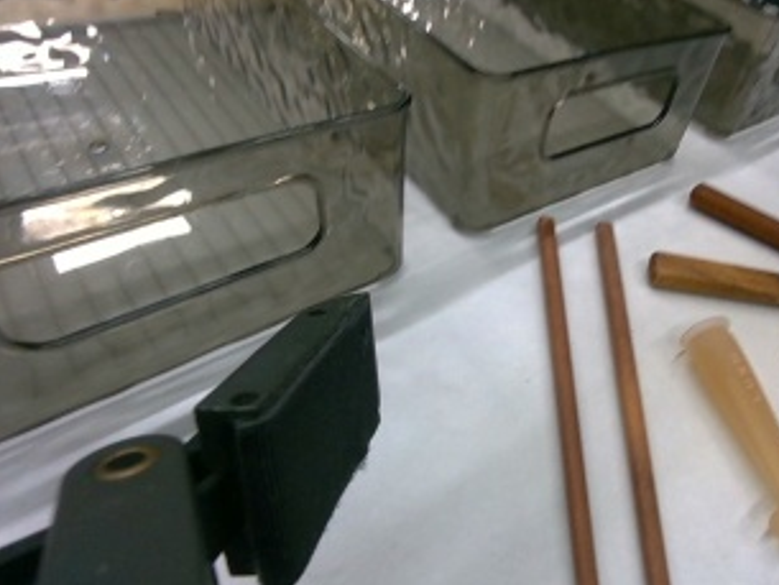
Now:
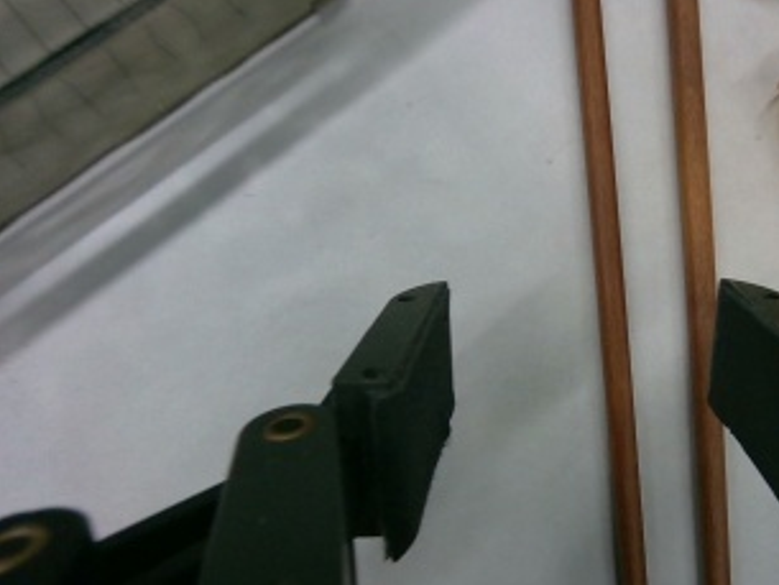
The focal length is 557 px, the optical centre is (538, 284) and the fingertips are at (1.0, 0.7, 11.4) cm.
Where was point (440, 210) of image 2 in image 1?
[449, 405]
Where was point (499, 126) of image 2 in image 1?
[494, 356]
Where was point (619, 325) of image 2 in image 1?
[581, 497]
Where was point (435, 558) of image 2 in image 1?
out of view
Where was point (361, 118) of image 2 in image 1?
[399, 344]
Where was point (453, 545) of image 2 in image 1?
out of view
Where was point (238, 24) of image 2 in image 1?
[325, 283]
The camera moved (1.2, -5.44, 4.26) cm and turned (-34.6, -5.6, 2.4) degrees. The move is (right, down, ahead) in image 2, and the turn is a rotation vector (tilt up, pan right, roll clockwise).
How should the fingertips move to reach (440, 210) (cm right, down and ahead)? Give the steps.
Match in image 1: (449, 405)
Lens distortion: small
With the camera's turn undone = (449, 405) rotated by (34.6, 5.6, -2.4) degrees = (500, 58)
Parallax in y = 58 - 210 = -152 px
Pixels from centre = 58 - 284 = -226 px
Depth = (focal length · move down - pixels from centre · move ahead) / parallax = (557 · (-5.44) - (-226) · 4.26) / (-152) = (-3030.08 - (-962.76)) / (-152) = -2067.32 / (-152) = 13.6 cm
Right of the camera = (x - centre x) · depth / focal length = (440 - 538) · 13.6 / 557 = -2.4 cm
Down from the camera = (y - centre y) · depth / focal length = (210 - 284) · 13.6 / 557 = -1.8 cm
From the fingertips = (right, down, depth) - fingertips = (-2.4, -1.8, 13.6) - (1.0, 0.7, 11.4) = (-3.4, -2.5, 2.2) cm
Between the fingers? no
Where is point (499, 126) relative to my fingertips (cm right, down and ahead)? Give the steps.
Match in image 1: (494, 356)
Lens distortion: small
With the camera's turn undone = (494, 356) rotated by (34.6, 5.6, -2.4) degrees = (544, -2)
Parallax in y = -2 - 126 = -128 px
Pixels from centre = -2 - 284 = -286 px
Depth = (focal length · move down - pixels from centre · move ahead) / parallax = (557 · (-5.44) - (-286) · 4.26) / (-128) = (-3030.08 - (-1218.36)) / (-128) = -1811.72 / (-128) = 14.2 cm
Right of the camera = (x - centre x) · depth / focal length = (499 - 538) · 14.2 / 557 = -1.0 cm
Down from the camera = (y - centre y) · depth / focal length = (126 - 284) · 14.2 / 557 = -4.0 cm
From the fingertips = (right, down, depth) - fingertips = (-1.0, -4.0, 14.2) - (1.0, 0.7, 11.4) = (-2.0, -4.7, 2.8) cm
Between the fingers? no
